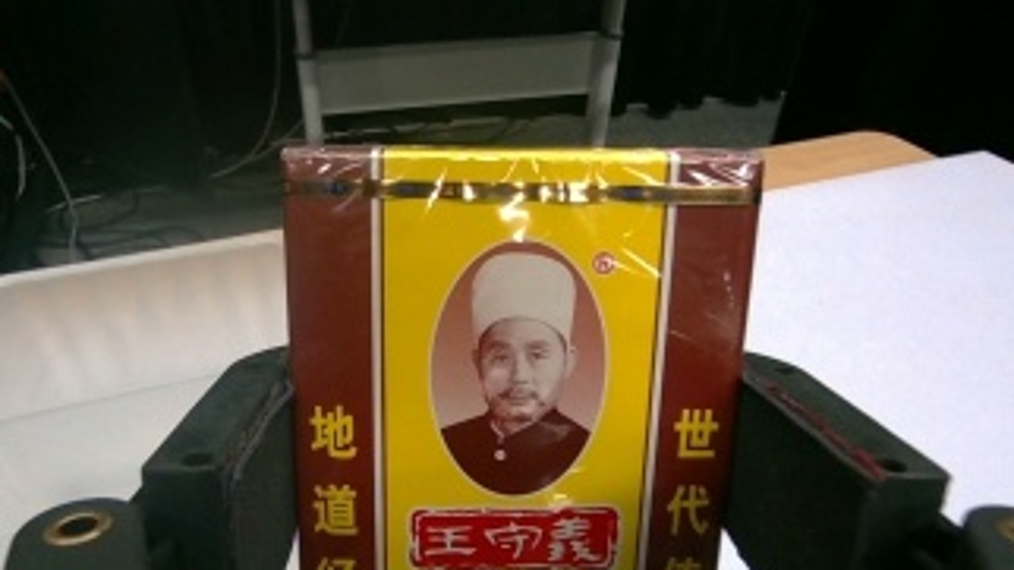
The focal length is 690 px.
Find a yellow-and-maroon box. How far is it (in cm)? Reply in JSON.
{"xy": [518, 451], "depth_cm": 8.6}
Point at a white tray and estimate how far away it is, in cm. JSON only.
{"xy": [39, 404], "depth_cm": 23.5}
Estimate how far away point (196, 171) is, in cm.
146.0
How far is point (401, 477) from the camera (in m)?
0.087
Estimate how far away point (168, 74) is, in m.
1.320
